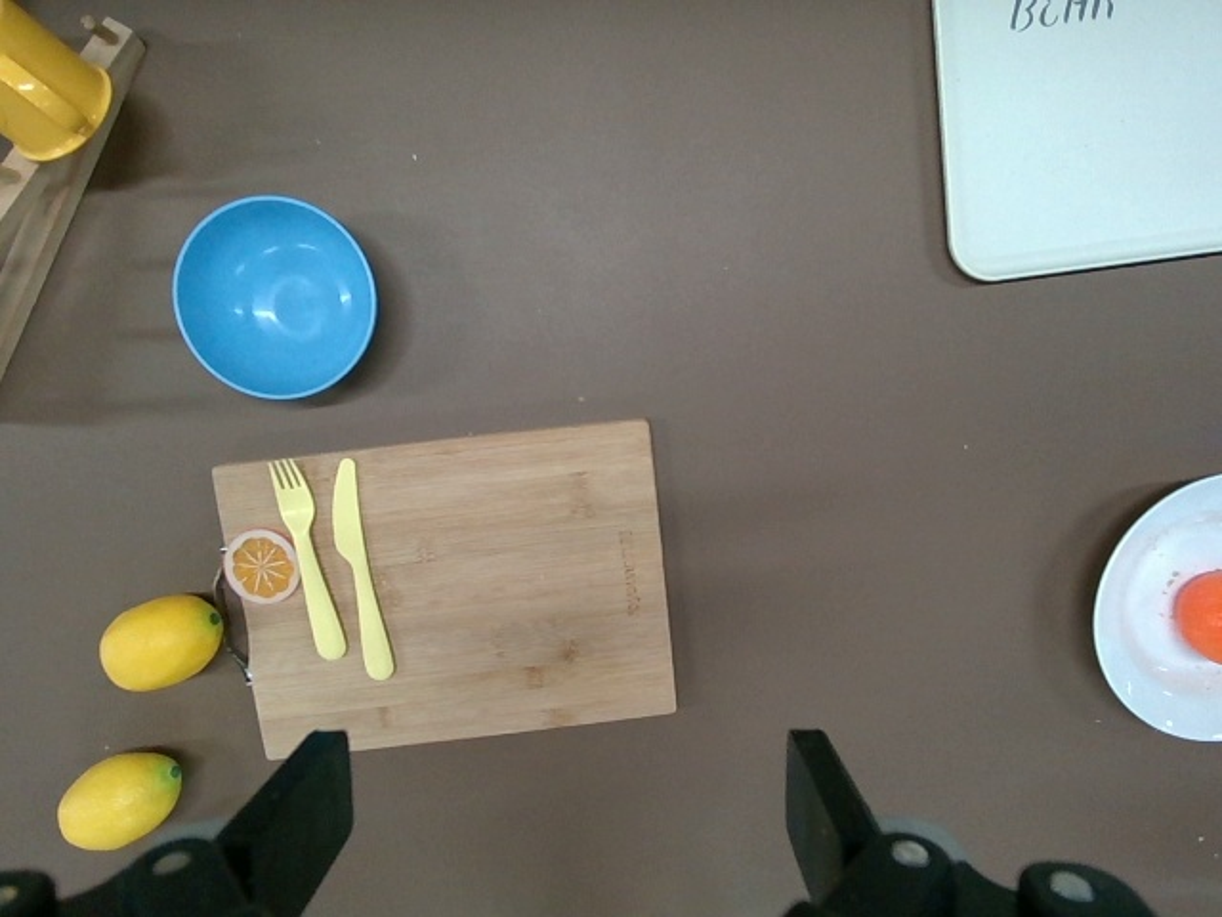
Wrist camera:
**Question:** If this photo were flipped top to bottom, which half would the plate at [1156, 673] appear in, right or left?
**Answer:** Right.

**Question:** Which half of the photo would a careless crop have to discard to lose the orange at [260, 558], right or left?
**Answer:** Left.

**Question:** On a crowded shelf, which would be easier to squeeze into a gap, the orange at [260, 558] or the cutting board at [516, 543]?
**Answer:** The orange.

